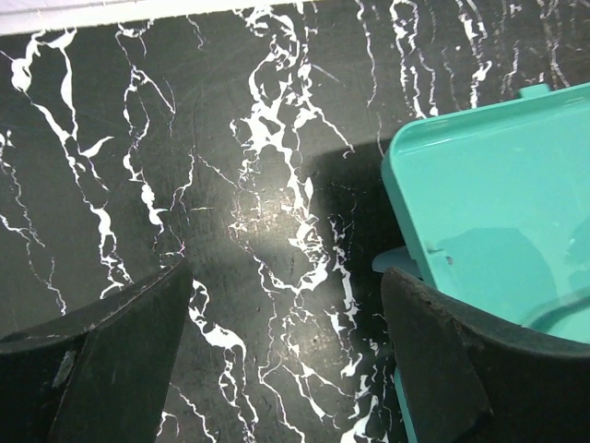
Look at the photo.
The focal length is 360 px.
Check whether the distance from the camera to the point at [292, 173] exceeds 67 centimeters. No
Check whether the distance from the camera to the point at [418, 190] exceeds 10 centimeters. Yes
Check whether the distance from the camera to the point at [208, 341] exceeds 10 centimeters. Yes
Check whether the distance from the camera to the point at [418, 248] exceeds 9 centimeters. Yes
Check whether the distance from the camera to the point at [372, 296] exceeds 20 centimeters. Yes
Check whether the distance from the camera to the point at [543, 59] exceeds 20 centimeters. Yes
